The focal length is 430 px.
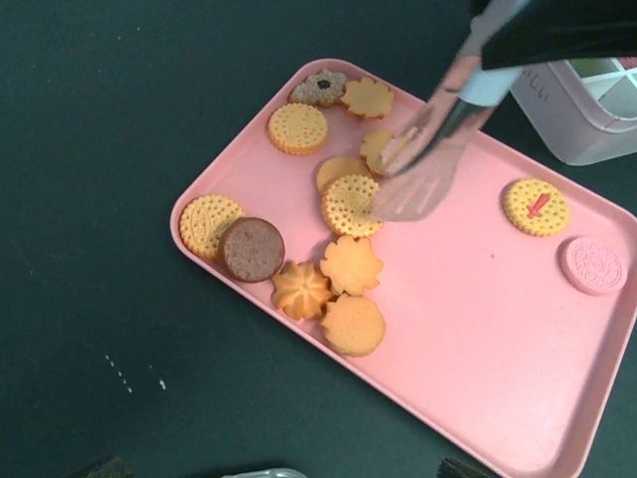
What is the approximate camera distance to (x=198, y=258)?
0.292m

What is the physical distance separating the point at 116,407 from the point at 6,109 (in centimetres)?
26.4

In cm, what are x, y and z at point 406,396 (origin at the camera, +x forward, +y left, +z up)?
(27.8, -5.5, -10.0)

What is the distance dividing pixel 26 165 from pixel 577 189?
426mm

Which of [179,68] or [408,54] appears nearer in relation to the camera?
[179,68]

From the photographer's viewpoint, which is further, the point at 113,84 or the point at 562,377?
the point at 113,84

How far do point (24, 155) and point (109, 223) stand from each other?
3.80 inches

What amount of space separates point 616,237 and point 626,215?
0.68 inches

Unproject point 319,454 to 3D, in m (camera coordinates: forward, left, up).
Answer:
(0.260, 0.000, -0.130)

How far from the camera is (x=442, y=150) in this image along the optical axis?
9.06 inches

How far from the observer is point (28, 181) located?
312 mm

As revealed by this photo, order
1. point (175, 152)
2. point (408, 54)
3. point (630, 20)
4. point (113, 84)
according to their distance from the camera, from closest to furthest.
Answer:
point (630, 20), point (175, 152), point (113, 84), point (408, 54)

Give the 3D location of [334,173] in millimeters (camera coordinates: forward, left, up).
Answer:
(331, -12, 49)

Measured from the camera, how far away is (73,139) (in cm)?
33.1

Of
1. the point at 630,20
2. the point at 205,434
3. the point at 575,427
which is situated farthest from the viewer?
the point at 575,427

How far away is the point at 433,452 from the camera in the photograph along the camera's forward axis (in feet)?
0.879

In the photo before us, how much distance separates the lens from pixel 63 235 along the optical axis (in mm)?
297

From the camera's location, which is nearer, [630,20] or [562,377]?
[630,20]

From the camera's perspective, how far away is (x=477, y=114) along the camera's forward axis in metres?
0.208

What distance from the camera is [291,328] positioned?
275 mm

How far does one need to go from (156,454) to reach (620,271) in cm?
33.7

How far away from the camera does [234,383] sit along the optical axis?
0.270m

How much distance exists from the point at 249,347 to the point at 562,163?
0.964 ft
